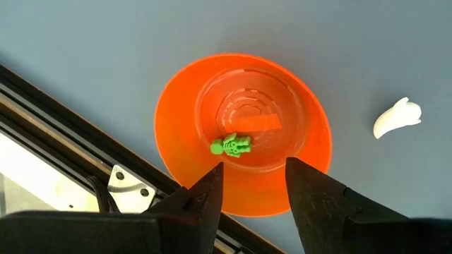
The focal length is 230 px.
Question: I want to know how far the orange bowl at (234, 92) is from the camera. Tell me briefly.
Answer: Close to 7.1 inches.

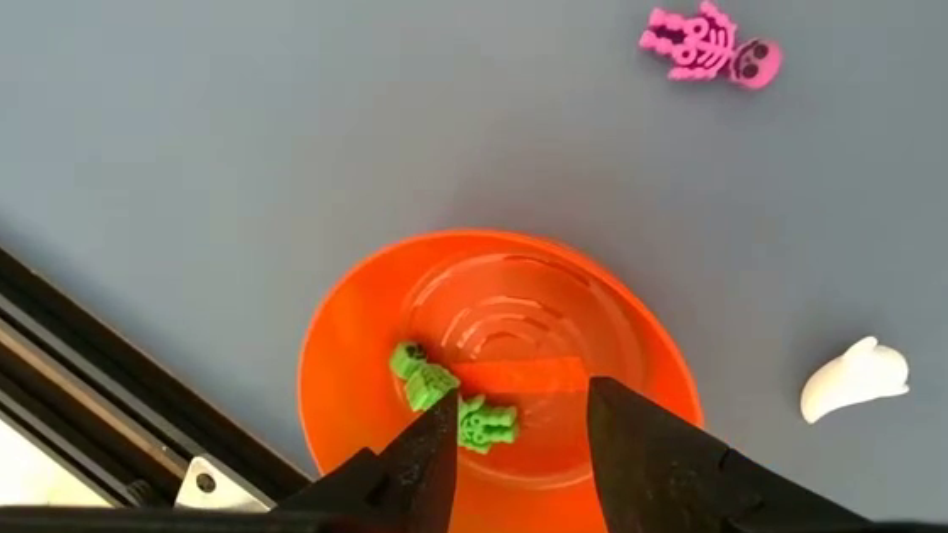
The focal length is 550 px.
Question: I want to know how far the white ghost trinket is from the camera. Tell me briefly.
Answer: Close to 6.1 inches.

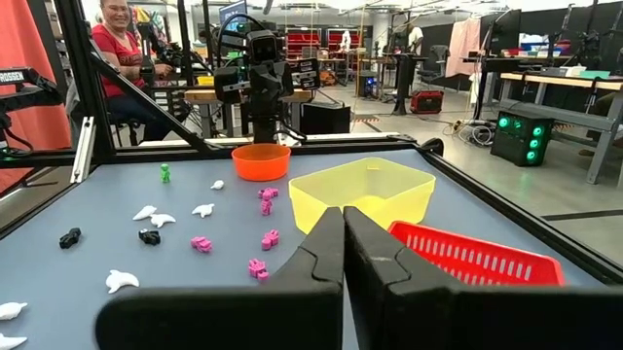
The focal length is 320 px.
Question: I want to know how far the yellow bin at (375, 185) is from the camera. Tell me briefly.
Answer: Close to 20.2 inches.

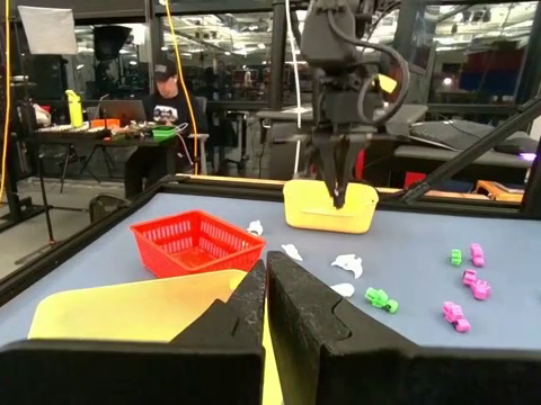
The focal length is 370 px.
Question: I want to know how far the red plastic basket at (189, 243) is from the camera. Tell me briefly.
Answer: Close to 21.3 inches.

